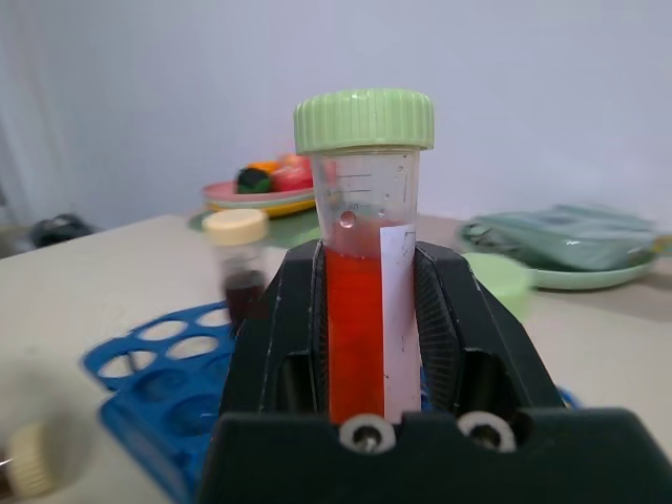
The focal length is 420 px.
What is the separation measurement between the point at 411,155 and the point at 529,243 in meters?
0.332

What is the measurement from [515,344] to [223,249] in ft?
0.570

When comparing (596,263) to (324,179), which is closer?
(324,179)

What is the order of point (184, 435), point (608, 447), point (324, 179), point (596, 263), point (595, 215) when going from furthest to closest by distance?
point (595, 215)
point (596, 263)
point (184, 435)
point (324, 179)
point (608, 447)

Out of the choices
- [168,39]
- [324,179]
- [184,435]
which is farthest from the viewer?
[168,39]

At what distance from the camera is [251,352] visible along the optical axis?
0.215 feet

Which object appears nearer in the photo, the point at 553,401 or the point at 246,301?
the point at 553,401

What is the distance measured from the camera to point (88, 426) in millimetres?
241

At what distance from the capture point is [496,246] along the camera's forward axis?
420 millimetres

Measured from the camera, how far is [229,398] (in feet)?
0.211

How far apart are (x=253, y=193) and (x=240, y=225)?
446 mm

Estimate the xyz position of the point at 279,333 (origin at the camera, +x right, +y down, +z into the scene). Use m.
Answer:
(-0.008, 0.013, 0.067)

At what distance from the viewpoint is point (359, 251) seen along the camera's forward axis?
91 mm

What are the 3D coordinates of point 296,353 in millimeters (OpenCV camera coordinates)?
(-5, 16, 64)

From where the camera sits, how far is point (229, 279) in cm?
22.6

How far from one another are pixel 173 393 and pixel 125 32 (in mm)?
921

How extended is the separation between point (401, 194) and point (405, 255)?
0.045ft

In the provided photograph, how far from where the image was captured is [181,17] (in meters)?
0.792

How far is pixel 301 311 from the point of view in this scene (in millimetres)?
71

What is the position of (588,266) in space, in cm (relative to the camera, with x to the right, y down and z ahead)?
(22.3, 1.2, 35.9)

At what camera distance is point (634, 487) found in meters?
0.049
